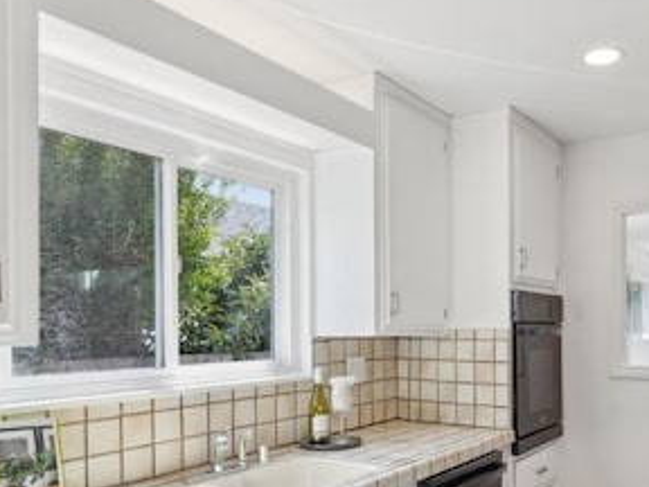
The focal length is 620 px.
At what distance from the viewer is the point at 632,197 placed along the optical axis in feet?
9.61

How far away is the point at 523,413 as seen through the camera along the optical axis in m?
2.61

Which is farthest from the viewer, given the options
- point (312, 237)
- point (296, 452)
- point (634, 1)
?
point (312, 237)

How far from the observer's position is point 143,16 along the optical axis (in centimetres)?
176

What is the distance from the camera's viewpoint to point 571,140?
10.3ft

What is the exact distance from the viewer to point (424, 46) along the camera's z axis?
7.37 feet

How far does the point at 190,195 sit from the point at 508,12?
121 centimetres

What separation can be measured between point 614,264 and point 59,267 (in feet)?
7.89

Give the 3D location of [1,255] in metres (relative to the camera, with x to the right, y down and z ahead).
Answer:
(-0.61, 0.04, 1.40)

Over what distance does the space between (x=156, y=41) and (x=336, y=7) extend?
1.88ft

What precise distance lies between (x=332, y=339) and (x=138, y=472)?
0.97 metres

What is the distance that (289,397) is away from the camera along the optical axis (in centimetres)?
239

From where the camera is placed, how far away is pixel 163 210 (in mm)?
2218

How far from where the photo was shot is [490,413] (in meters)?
2.60

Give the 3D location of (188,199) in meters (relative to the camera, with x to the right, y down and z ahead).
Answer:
(-0.43, -0.13, 2.30)

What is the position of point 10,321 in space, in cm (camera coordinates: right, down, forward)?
(-60, 17, 139)

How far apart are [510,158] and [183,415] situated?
171 centimetres

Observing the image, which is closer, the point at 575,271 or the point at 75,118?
the point at 75,118

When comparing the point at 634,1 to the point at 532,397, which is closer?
the point at 634,1

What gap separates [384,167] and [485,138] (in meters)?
0.60

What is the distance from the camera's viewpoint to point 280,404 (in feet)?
7.71

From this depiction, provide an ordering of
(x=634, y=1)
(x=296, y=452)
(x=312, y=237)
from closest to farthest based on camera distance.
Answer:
(x=634, y=1) → (x=296, y=452) → (x=312, y=237)
